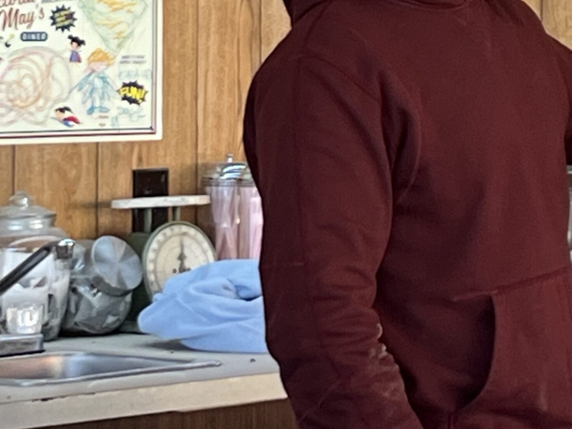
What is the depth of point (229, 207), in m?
3.582
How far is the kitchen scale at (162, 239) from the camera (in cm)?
350.2
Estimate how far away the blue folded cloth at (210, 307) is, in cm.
323.6
